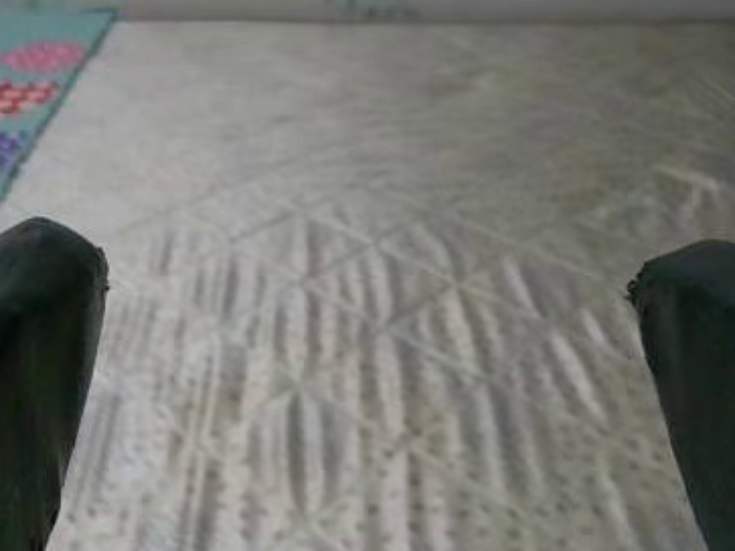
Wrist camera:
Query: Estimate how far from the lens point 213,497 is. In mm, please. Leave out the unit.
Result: 546
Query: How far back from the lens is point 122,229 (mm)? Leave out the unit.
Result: 816
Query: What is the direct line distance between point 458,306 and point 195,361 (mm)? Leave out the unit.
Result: 236
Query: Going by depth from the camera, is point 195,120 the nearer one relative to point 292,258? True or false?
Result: False.
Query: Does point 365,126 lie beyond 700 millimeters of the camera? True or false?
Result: True.
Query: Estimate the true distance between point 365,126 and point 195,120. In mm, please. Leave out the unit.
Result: 221
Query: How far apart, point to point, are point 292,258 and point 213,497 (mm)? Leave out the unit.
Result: 294
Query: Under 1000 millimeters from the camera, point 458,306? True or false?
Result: True.
